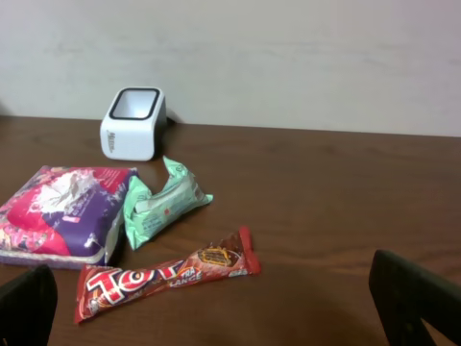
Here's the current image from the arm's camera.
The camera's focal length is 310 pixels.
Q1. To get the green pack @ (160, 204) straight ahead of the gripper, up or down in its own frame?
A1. In gripper coordinates, the vertical direction toward the green pack @ (160, 204) is down.

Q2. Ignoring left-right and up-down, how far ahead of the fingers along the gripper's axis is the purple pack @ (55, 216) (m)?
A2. 0.177 metres along the approach axis.

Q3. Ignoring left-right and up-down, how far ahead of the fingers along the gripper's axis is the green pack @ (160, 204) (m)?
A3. 0.215 metres along the approach axis.

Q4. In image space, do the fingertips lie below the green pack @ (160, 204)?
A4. Yes.

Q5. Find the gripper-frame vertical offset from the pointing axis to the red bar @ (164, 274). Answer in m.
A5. In the gripper's frame, the vertical correction needed to align with the red bar @ (164, 274) is 0.129 metres down.

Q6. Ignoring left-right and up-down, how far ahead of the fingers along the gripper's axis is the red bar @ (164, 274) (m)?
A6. 0.145 metres along the approach axis.

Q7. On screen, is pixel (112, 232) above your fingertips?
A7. Yes.

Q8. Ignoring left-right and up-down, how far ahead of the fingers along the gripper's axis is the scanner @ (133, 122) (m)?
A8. 0.391 metres along the approach axis.

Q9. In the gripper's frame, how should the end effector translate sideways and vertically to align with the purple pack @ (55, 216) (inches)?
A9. Move the gripper 5.6 inches left and 3.5 inches down.

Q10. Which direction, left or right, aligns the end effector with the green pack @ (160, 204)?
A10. Left!

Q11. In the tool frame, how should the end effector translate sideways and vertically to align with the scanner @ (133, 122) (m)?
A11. To line the gripper up with the scanner @ (133, 122) in its own frame, it should move 0.112 metres left and 0.058 metres down.

